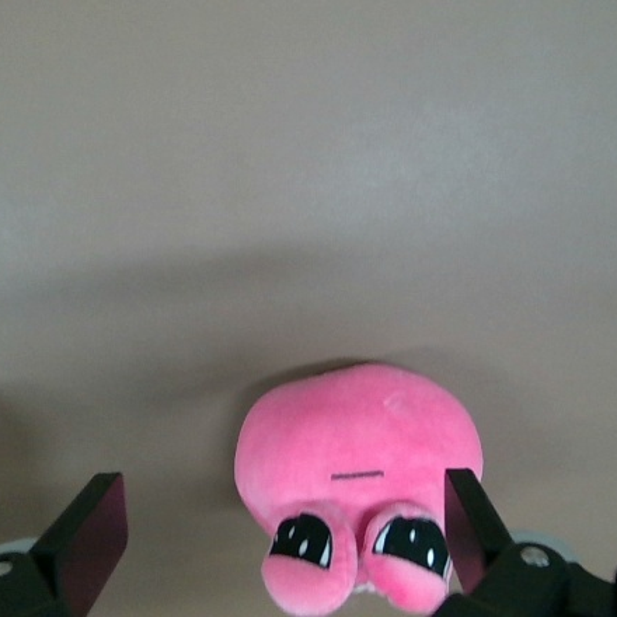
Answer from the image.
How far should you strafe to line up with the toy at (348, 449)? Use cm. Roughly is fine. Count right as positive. 3
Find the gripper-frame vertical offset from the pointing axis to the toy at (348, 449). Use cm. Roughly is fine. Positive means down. 7
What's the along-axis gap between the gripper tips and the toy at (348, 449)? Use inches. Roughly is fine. 8
